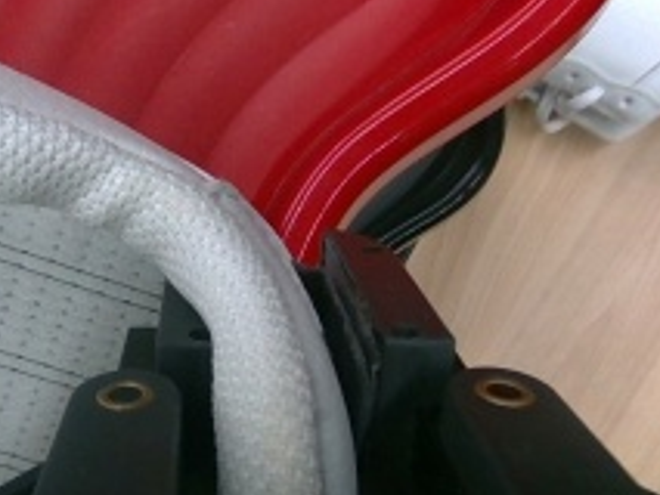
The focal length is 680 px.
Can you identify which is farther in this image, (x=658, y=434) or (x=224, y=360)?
(x=658, y=434)

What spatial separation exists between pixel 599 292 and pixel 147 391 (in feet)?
1.405

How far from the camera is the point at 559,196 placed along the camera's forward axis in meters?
0.467

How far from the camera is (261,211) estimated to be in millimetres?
154

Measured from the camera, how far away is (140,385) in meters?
0.077

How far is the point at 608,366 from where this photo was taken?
45.4 cm

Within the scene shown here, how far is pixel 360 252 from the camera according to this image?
11.2cm

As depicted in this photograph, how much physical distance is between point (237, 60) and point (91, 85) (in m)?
0.035

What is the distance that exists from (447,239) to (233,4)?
33.2cm

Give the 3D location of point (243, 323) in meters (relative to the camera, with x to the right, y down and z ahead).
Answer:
(-0.011, 0.010, 0.085)

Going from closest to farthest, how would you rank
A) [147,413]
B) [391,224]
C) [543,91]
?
[147,413] < [391,224] < [543,91]

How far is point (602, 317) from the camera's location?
457 millimetres

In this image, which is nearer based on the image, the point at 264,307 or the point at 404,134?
the point at 264,307

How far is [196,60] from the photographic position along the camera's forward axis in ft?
0.518

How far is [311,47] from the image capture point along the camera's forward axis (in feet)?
0.524

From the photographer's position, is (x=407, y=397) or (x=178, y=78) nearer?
(x=407, y=397)

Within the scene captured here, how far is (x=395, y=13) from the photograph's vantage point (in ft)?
0.530

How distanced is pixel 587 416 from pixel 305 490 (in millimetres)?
419

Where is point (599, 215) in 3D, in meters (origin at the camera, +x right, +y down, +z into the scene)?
(0.169, -0.020, 0.464)

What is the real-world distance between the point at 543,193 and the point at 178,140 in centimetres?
35.5

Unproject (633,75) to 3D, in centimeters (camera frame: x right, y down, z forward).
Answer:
(15.9, -9.1, 39.5)

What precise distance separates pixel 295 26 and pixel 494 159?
227mm

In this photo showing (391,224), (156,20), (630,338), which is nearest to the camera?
(156,20)
